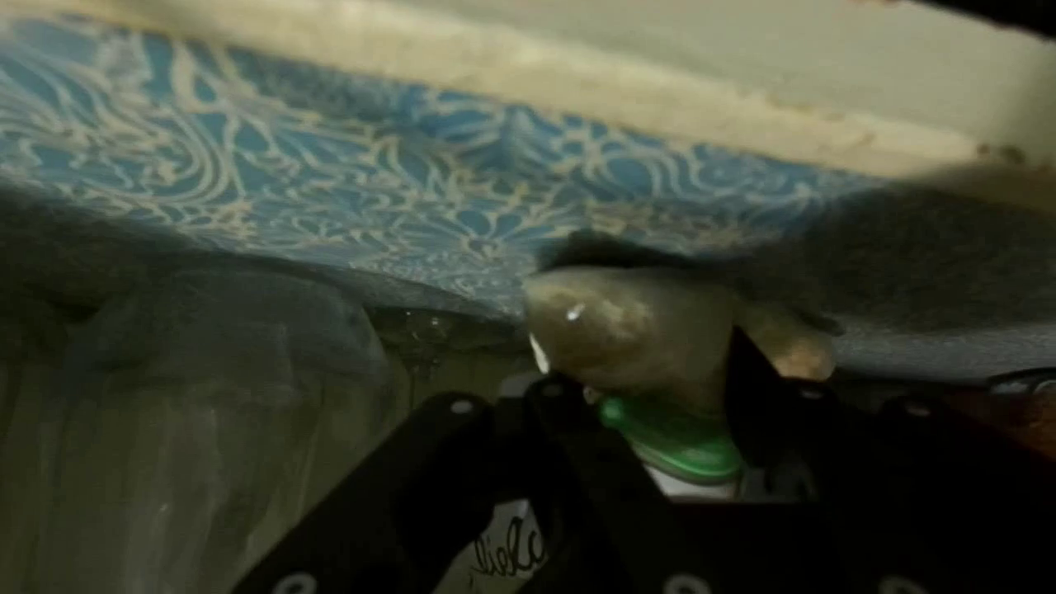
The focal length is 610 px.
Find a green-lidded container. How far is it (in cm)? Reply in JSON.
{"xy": [680, 442], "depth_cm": 14.3}
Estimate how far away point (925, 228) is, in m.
0.109
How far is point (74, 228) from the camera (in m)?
0.147
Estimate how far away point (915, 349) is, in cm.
23.5
